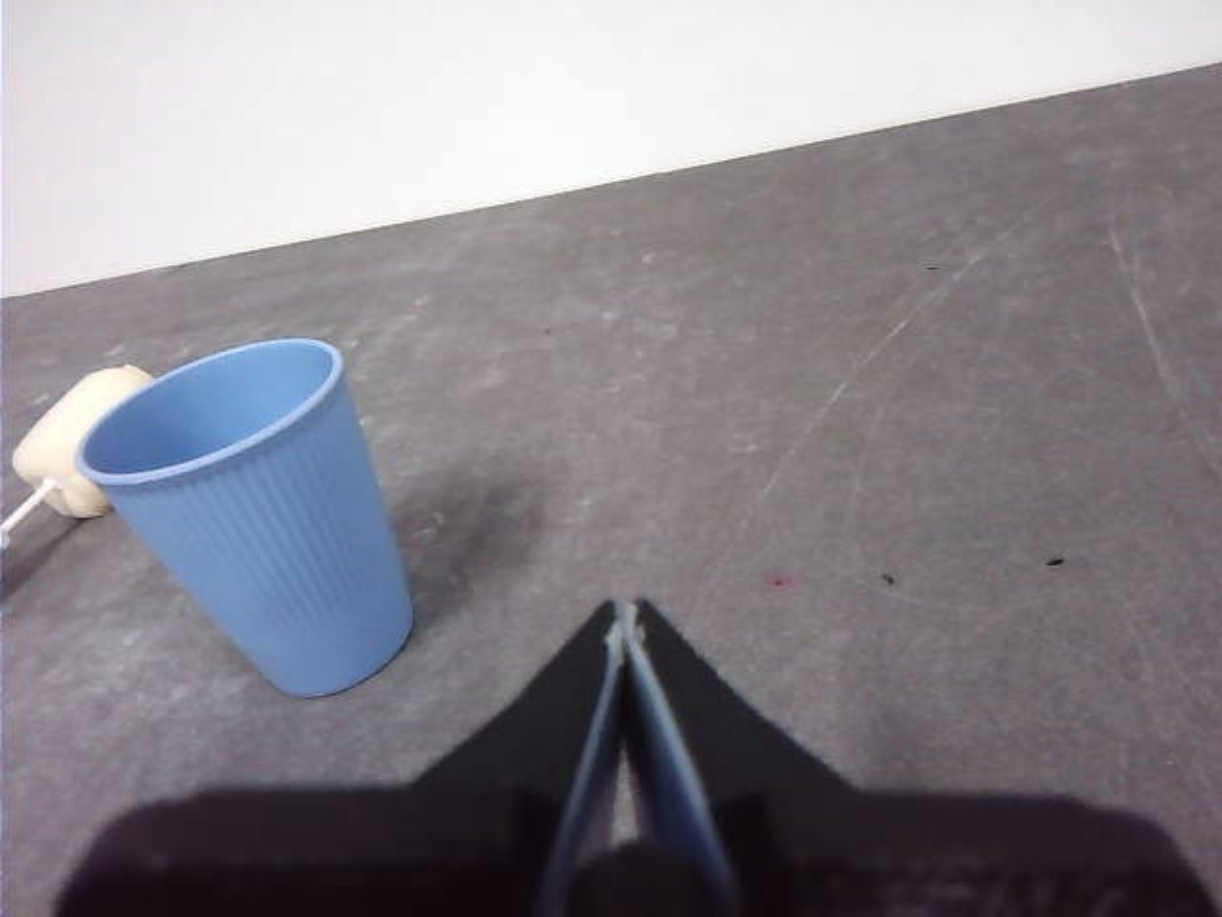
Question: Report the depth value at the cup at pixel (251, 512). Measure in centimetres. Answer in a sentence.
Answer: Along the camera's viewing axis, the cup at pixel (251, 512) is 24.6 centimetres out.

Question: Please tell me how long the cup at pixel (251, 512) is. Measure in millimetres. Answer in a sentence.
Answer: End to end, the cup at pixel (251, 512) spans about 122 millimetres.

